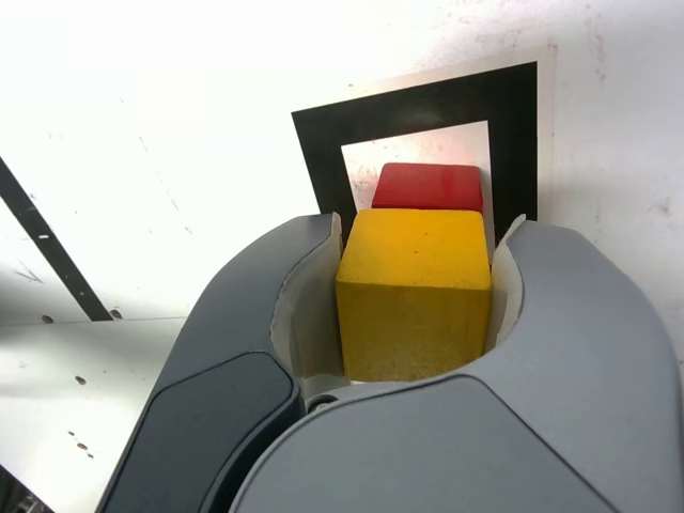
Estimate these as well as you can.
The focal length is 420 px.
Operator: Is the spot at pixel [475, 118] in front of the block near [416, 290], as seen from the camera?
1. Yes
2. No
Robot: 2.
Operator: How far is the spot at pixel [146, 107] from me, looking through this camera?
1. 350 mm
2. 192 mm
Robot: 2.
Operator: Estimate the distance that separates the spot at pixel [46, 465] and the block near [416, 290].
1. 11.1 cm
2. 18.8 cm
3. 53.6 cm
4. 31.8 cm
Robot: 3.
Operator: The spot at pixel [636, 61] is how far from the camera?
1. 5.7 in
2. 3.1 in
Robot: 1.
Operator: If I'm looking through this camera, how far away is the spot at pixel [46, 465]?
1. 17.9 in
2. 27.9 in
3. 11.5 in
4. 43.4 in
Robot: 1.
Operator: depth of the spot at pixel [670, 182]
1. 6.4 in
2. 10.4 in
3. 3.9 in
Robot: 1.
